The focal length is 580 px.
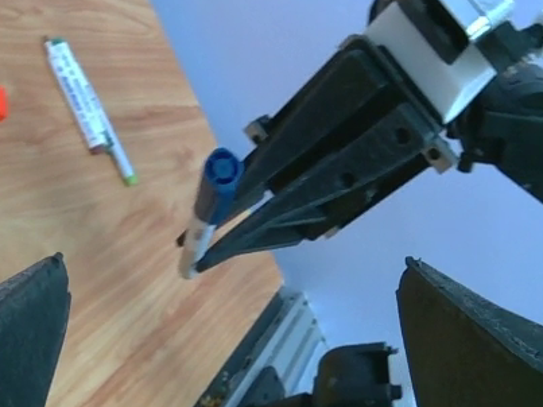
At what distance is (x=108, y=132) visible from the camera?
51.8cm

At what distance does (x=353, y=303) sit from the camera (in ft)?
2.705

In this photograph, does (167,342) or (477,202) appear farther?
(477,202)

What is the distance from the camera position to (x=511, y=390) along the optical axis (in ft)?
0.299

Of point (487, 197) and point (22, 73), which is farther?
point (487, 197)

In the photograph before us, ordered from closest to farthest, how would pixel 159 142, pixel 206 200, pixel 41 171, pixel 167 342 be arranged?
pixel 206 200, pixel 41 171, pixel 167 342, pixel 159 142

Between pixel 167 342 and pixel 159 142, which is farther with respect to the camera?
pixel 159 142

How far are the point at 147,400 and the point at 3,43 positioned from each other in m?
0.300

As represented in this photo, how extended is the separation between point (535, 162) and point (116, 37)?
45.7 centimetres

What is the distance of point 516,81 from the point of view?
346 mm

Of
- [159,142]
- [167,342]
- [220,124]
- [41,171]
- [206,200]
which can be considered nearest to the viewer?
[206,200]

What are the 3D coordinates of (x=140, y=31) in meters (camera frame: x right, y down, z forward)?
(-0.158, -0.207, 0.692)

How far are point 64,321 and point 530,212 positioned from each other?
0.707 metres

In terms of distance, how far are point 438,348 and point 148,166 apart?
487 mm

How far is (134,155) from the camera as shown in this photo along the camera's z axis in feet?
1.835

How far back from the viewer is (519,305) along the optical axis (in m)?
0.767

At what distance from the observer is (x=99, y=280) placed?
44.0 centimetres

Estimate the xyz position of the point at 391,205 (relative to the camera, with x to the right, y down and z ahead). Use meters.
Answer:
(0.158, 0.003, 0.783)

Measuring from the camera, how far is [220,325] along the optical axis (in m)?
0.582

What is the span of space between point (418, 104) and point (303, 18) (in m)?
0.532

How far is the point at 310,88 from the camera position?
289mm

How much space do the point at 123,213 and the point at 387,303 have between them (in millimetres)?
441

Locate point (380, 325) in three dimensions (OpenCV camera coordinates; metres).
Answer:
(0.151, 0.170, 0.821)
